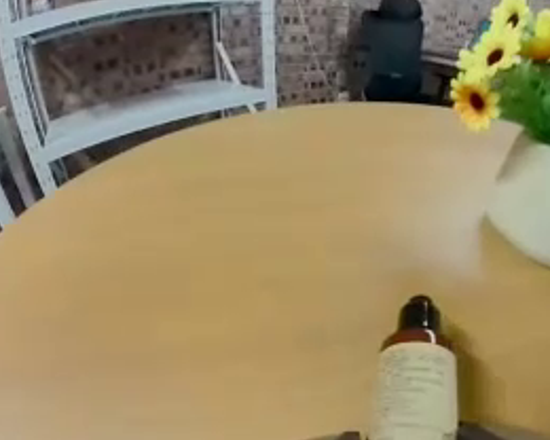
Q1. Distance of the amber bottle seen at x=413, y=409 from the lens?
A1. 83 millimeters

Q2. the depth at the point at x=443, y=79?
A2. 2016 millimeters

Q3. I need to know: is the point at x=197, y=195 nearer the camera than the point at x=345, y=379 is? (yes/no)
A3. no

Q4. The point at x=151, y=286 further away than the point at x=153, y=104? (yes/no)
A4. no

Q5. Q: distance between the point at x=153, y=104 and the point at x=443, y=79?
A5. 1846 millimeters

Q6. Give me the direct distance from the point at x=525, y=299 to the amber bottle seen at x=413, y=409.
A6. 123 millimeters

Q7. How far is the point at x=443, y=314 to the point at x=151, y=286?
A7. 177 millimeters

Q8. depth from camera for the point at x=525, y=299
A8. 145 millimeters

